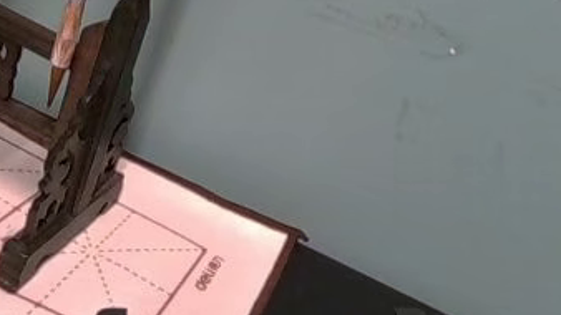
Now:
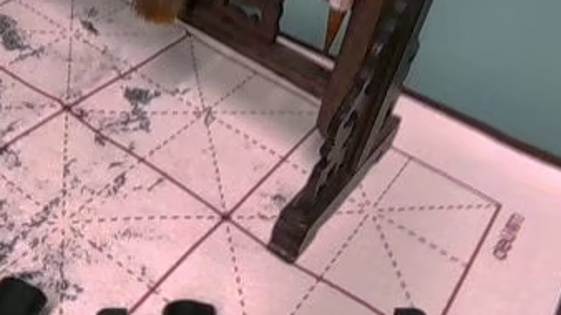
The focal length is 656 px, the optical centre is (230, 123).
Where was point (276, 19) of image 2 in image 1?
[10, 78]
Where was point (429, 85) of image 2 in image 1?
[155, 155]
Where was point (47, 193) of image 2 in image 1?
out of view
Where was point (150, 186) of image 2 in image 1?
out of view
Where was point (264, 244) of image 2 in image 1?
out of view
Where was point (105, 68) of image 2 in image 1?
out of view
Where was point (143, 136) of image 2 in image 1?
out of view
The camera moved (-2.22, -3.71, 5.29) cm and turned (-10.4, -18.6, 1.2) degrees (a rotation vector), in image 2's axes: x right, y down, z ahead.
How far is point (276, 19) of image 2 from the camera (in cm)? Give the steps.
Same point in image 1: (10, 78)
Lens distortion: small
Without the rotation = (10, 78) rotated by (10.4, 18.6, -1.2) degrees = (226, -37)
Shift in y = -37 - 19 = -56 px
Pixels from centre = -37 - 123 = -160 px
Depth = (focal length * move down - pixels from centre * move ahead) / shift = (656 * (-3.71) - (-160) * 5.29) / (-56) = (-2433.76 - (-846.4)) / (-56) = -1587.36 / (-56) = 28.3 cm
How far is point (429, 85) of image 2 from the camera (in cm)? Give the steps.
Same point in image 1: (155, 155)
Lens distortion: small
Without the rotation = (155, 155) rotated by (10.4, 18.6, -1.2) degrees = (371, 33)
Shift in x = 371 - 429 = -58 px
Pixels from centre = 371 - 230 = 141 px
Depth = (focal length * move right - pixels from centre * move ahead) / shift = (656 * (-2.22) - 141 * 5.29) / (-58) = (-1456.32 - 745.89) / (-58) = -2202.21 / (-58) = 38.0 cm
